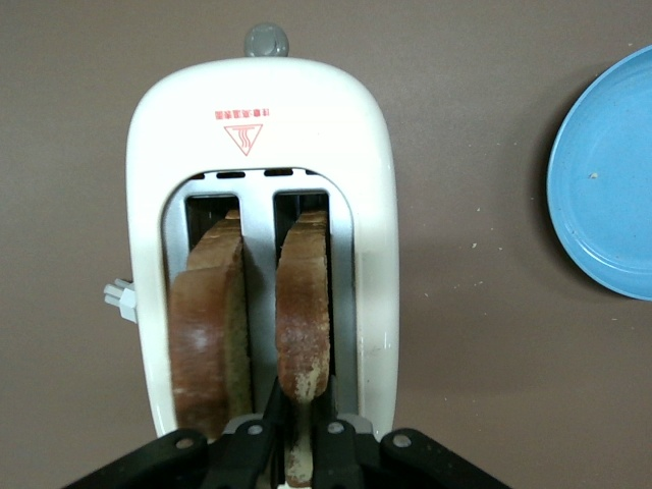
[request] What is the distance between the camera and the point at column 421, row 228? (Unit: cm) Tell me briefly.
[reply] I'd estimate 33.6 cm.
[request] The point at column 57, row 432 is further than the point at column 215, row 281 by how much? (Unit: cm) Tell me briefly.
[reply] My estimate is 23.6 cm.
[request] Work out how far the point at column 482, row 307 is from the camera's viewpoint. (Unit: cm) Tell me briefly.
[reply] Somewhere near 34.4 cm.
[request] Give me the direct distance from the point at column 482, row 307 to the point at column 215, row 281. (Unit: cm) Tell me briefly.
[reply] Close to 26.9 cm.
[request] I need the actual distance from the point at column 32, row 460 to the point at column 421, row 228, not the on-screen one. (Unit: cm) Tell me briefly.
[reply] Close to 43.7 cm.
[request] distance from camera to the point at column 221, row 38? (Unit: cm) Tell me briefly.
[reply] I'd estimate 31.9 cm.
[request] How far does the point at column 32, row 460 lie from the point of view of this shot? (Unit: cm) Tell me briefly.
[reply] Approximately 38.6 cm.
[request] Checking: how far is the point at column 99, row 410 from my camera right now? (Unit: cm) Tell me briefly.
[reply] Looks like 37.5 cm.
